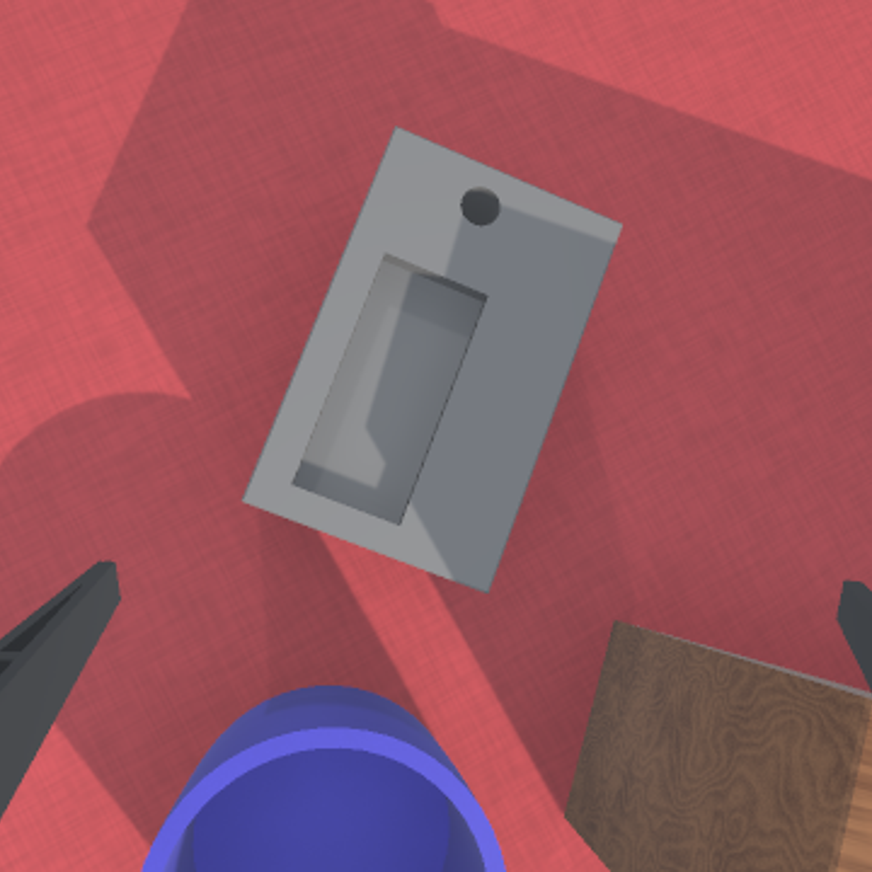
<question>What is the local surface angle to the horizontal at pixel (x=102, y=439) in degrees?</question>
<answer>about 0 deg</answer>
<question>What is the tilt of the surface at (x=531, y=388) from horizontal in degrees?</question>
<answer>about 0 deg</answer>
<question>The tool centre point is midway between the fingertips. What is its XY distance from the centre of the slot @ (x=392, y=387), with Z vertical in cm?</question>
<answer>about 4.2cm</answer>
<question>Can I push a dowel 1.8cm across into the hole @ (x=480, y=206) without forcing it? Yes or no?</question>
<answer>no</answer>
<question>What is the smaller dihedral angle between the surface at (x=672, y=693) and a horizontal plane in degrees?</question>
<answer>about 90 deg</answer>
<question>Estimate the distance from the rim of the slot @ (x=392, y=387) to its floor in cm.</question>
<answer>about 0.7cm</answer>
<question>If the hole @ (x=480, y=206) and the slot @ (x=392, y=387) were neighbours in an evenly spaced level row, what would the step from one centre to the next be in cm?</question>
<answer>about 4.9cm</answer>
